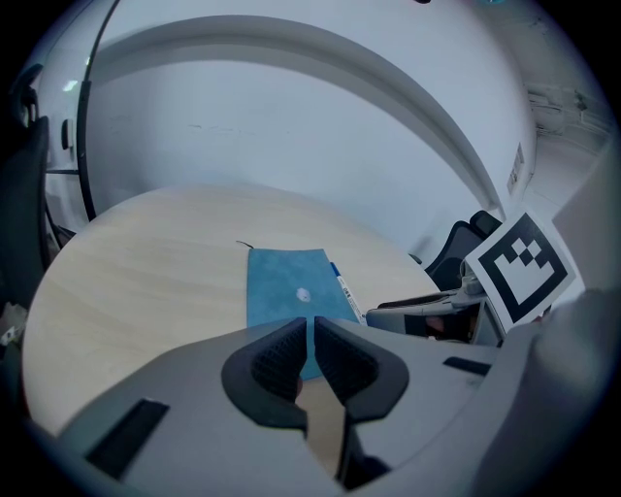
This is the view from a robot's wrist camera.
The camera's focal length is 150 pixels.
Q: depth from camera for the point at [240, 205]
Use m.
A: 0.434 m
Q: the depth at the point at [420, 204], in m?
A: 0.919 m
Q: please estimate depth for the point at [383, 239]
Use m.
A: 0.582 m
